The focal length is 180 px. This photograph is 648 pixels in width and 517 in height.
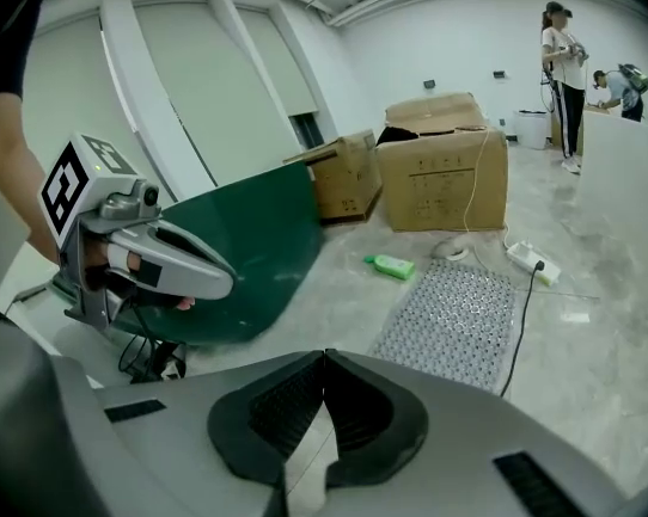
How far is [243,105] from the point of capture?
120.3 centimetres

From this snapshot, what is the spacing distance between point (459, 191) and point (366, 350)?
74.1cm

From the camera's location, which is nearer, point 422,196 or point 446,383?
point 446,383

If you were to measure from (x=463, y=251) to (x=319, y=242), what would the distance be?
0.74 meters

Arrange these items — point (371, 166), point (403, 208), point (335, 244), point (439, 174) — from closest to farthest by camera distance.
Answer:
point (439, 174)
point (403, 208)
point (335, 244)
point (371, 166)

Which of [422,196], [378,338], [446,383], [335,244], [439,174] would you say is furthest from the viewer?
[335,244]

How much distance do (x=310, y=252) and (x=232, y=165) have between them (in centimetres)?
98.7

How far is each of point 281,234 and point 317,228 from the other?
0.33 m

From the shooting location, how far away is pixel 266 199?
25.45 inches

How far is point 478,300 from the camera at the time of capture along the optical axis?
0.47 m

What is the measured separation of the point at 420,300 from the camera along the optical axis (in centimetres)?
57.0

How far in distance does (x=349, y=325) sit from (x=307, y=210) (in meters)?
0.61

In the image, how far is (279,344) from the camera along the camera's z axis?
2.130ft

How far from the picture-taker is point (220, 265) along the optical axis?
0.14 m

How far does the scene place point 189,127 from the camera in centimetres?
93.1

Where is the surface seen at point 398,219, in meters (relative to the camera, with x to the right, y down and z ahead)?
(0.388, -0.206, 0.891)

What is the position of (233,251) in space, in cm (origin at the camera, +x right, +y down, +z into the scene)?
(-29.0, -2.4, 54.7)

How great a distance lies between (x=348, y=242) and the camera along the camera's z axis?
104.4 cm

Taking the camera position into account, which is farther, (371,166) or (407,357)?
(371,166)

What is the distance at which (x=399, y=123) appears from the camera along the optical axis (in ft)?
2.81

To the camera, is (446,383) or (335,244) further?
(335,244)

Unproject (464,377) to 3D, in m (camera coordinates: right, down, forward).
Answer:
(0.353, 0.300, 0.334)

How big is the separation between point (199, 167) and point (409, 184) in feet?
3.90
